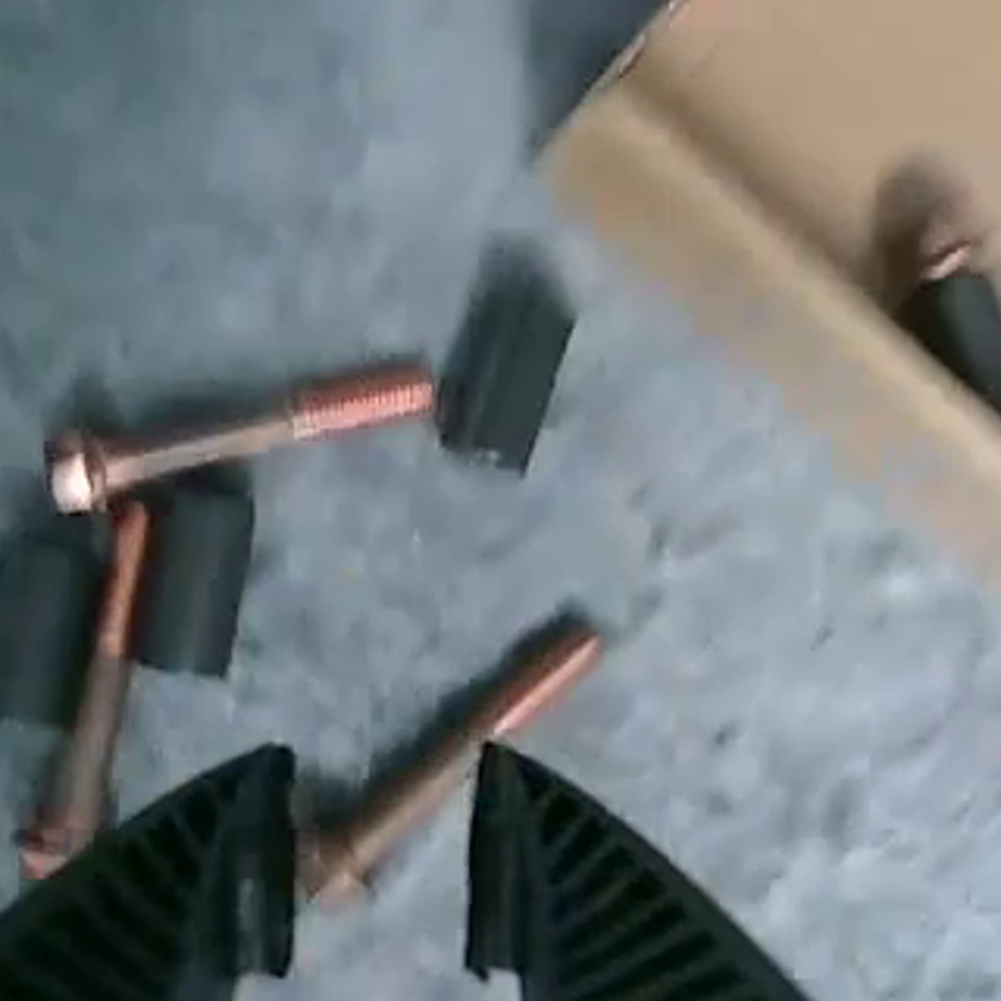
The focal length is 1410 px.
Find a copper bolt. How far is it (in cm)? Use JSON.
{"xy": [95, 467], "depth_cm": 25.9}
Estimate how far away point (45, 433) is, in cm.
26.9
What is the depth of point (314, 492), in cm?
27.4
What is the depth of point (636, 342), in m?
0.280
